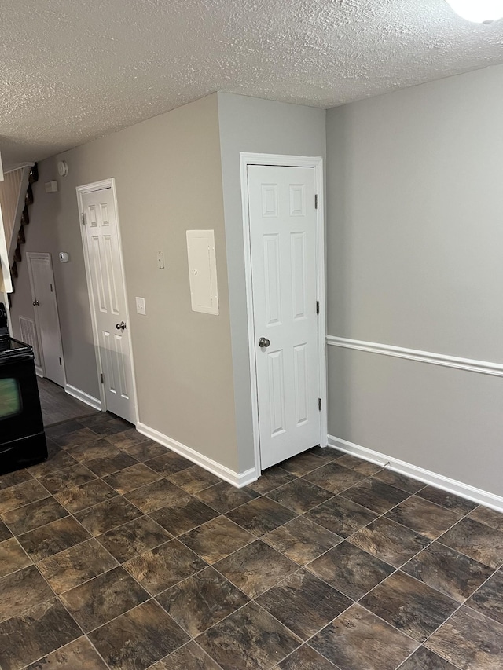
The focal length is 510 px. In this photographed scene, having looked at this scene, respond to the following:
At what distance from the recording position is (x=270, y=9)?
66.6 inches

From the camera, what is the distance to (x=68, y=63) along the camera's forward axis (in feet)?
6.97

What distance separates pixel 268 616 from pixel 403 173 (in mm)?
2476

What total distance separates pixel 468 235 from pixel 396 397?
3.67ft

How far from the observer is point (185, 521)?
294 cm

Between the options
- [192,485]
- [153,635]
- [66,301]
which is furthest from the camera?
[66,301]

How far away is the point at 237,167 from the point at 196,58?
835 mm

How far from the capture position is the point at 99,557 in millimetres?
2650

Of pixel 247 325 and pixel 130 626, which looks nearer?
pixel 130 626

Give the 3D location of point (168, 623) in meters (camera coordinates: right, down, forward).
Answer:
(-0.35, 1.23, 2.18)

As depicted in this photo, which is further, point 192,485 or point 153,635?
point 192,485

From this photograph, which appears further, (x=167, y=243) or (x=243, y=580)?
(x=167, y=243)

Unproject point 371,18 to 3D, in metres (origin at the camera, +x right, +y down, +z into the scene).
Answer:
(0.43, -1.13, 1.83)

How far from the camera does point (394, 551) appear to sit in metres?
2.59

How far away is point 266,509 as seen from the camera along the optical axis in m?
3.03

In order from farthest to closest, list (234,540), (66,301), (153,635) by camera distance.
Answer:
(66,301) > (234,540) > (153,635)

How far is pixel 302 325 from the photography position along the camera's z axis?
3504mm

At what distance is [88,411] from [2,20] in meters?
3.68

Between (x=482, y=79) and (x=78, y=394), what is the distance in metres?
4.35

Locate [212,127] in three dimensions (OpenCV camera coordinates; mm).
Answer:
(-220, -1173, 2883)

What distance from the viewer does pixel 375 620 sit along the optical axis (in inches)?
84.6

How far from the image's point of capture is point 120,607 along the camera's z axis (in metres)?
2.28

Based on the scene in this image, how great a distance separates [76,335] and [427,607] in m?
3.89
